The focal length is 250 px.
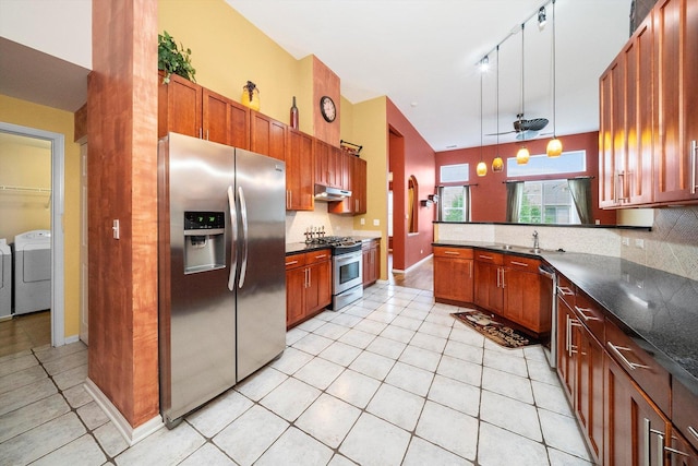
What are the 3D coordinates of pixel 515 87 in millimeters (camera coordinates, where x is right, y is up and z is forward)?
(3233, 2820, 4863)

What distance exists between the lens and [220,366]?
1822 millimetres

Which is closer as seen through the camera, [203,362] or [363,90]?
[203,362]

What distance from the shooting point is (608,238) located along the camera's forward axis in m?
2.64

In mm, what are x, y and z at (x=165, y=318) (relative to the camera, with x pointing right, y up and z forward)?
(-1164, -539, 1585)

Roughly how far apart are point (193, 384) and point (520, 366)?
267cm

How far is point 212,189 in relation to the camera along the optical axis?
5.71 ft

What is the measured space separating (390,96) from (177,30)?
3.81 m

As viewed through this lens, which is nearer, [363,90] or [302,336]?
[302,336]

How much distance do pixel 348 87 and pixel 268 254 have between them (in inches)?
164

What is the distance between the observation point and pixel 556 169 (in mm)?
7570

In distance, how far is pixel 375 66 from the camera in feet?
13.8

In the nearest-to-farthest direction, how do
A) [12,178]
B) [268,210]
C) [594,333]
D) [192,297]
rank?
1. [594,333]
2. [192,297]
3. [268,210]
4. [12,178]

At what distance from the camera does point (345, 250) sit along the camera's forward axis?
380cm

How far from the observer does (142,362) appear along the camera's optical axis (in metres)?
1.54

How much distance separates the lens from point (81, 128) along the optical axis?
98.9 inches

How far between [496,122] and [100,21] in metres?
7.50

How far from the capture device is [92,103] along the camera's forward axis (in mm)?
1895

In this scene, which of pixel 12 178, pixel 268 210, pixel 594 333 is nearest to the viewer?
pixel 594 333

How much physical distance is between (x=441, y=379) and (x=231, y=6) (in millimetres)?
4659

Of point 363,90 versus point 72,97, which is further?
point 363,90

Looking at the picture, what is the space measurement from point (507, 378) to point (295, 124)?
150 inches

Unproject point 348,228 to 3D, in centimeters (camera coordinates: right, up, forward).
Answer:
(-1, 9, 540)
